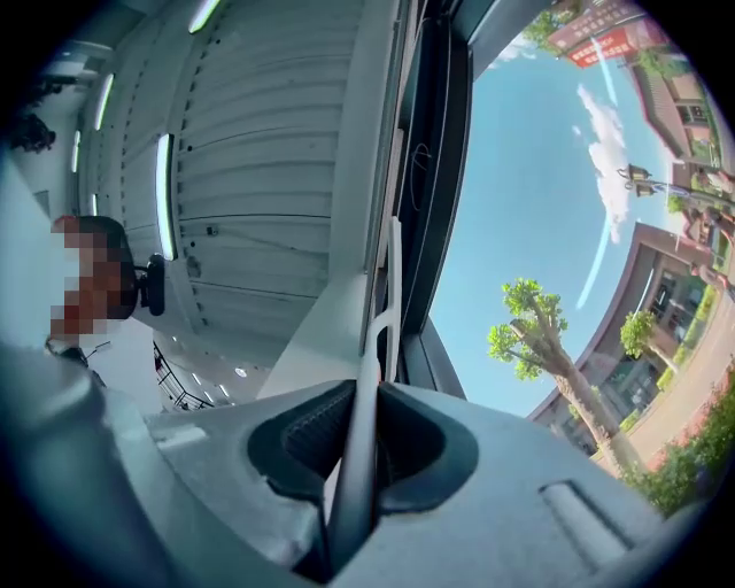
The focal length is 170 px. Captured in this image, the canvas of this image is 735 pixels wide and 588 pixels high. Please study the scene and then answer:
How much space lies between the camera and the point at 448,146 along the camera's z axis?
8.35 inches

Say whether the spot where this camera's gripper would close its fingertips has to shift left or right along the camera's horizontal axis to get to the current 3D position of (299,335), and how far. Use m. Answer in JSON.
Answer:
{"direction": "left", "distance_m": 0.194}

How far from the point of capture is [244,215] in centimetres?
121.1

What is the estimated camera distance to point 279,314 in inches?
63.51

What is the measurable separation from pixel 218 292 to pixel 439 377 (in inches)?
85.14

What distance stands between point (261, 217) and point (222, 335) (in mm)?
1626

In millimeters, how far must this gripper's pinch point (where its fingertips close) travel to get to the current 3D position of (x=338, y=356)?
337

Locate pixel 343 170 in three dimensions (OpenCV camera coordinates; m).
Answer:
(-0.156, -0.780, 0.933)

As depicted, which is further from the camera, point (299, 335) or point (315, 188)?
point (315, 188)

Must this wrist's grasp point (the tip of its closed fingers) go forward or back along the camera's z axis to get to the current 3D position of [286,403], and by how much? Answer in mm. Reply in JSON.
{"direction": "back", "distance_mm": 38}

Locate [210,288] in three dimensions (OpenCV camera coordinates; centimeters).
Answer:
(-174.5, -9.0, 153.2)

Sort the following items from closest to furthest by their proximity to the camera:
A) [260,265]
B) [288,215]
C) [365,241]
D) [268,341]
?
[365,241]
[288,215]
[260,265]
[268,341]

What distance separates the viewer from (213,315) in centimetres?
168.9

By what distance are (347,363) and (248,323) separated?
1818 millimetres

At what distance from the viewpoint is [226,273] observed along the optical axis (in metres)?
1.448

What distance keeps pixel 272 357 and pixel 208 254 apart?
4.214ft

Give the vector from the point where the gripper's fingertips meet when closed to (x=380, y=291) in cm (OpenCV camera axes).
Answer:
(3.1, -6.5, 26.1)

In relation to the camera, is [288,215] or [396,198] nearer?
[396,198]

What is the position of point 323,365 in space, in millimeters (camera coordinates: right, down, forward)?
(-108, 163, 390)

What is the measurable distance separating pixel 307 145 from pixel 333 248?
0.814 m

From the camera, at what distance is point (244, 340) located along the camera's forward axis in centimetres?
180.4

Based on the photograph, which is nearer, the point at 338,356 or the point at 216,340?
the point at 338,356

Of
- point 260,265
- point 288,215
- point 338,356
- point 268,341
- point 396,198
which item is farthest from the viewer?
point 268,341

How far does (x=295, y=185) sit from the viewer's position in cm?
112.1

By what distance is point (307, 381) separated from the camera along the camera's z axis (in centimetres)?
34.1

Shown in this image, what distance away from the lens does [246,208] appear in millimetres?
1187

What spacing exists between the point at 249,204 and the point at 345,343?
146.1 cm
